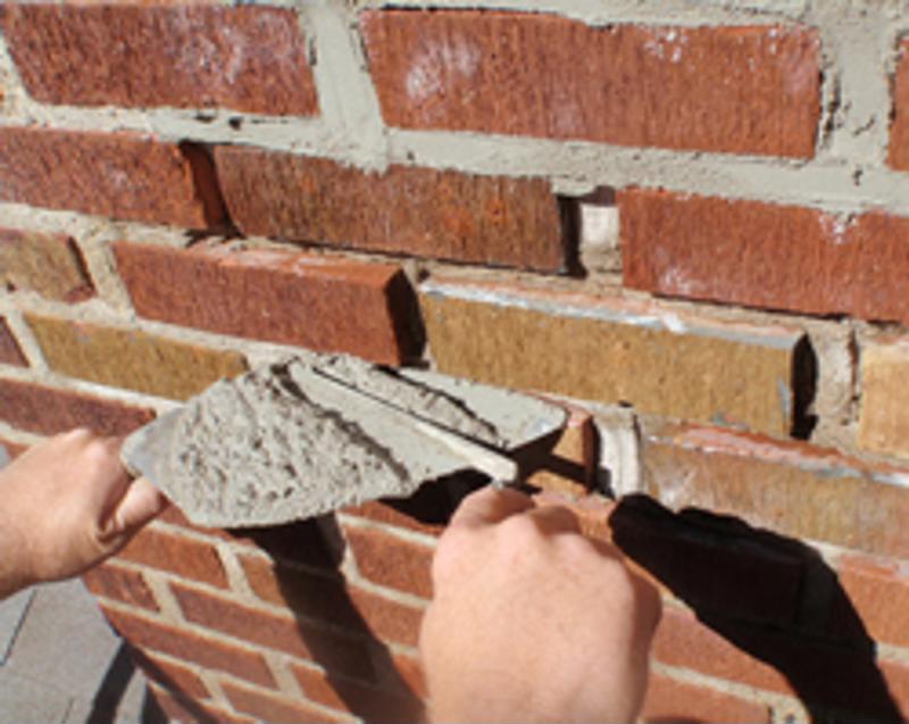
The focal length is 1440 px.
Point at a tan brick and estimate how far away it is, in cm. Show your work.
Position in the image: (615, 355)
Edges: (424, 317), (792, 389)
Size in pixels = √((792 - 424)² + (389 - 317)²) = 375 px
Real size ≈ 18.5 cm
Depth = focal length · real size / size in pixels = 1440 · 18.5 / 375 = 71.0 cm
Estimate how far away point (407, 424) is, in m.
0.73
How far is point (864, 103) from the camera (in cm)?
59.2
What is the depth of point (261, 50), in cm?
67.5
